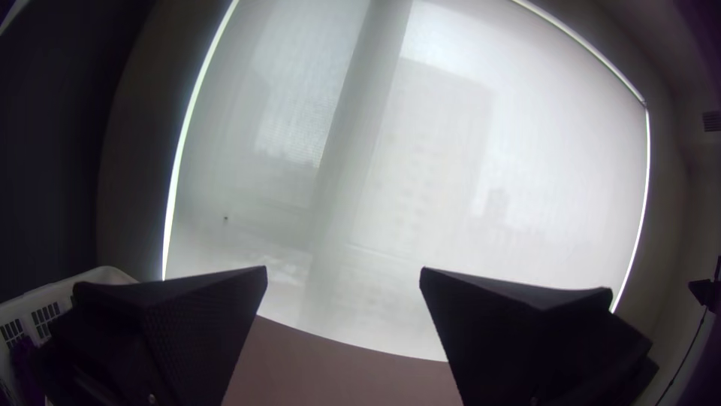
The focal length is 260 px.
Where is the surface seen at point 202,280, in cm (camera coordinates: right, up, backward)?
(-4.2, -2.2, -6.8)

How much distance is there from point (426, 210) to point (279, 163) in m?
0.416

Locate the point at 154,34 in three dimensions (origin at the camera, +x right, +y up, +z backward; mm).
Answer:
(-824, 760, -711)

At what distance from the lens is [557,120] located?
59.0 centimetres

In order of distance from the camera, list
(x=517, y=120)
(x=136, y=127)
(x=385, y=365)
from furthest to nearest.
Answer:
(x=136, y=127)
(x=517, y=120)
(x=385, y=365)

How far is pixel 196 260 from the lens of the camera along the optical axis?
0.743 m

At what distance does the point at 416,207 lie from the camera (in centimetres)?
66.1

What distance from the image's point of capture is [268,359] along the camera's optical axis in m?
0.452

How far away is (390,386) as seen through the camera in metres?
0.453

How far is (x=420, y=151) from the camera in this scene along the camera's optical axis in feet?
2.132

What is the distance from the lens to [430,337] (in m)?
0.681

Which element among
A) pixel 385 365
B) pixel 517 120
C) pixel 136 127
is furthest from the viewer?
pixel 136 127

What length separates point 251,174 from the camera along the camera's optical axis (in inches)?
27.41

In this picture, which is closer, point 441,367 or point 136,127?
point 441,367

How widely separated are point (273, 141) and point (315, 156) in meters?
0.126

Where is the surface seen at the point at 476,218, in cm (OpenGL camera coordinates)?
(36.9, -2.9, -64.8)

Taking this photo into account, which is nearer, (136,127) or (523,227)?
(523,227)

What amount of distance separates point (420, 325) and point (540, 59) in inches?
37.99

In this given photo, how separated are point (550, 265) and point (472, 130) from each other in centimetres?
51.5

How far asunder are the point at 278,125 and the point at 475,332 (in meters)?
0.703

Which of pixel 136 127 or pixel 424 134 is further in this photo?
pixel 136 127

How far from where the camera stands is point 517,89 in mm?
600

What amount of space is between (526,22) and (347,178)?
0.873 m
